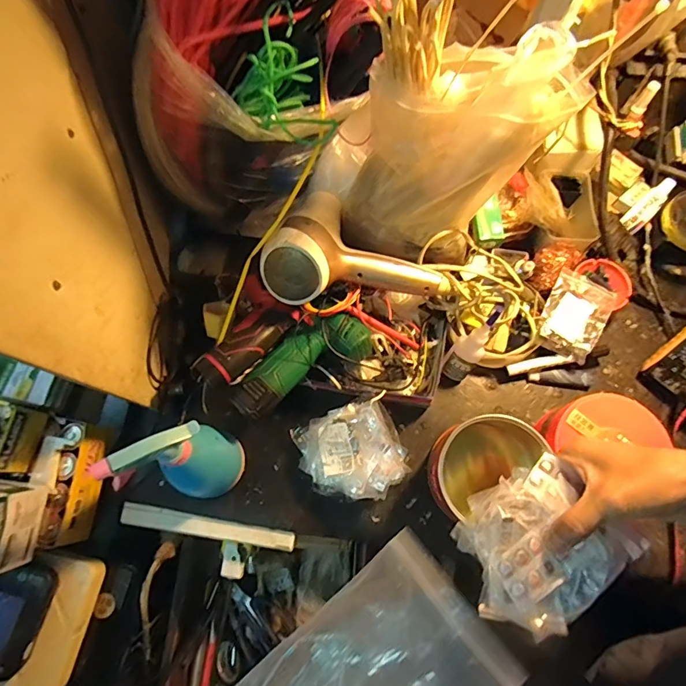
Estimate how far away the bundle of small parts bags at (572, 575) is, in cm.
38.3
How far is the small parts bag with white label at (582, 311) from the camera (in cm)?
59.4
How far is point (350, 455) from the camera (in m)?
0.515
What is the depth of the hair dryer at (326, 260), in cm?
52.2
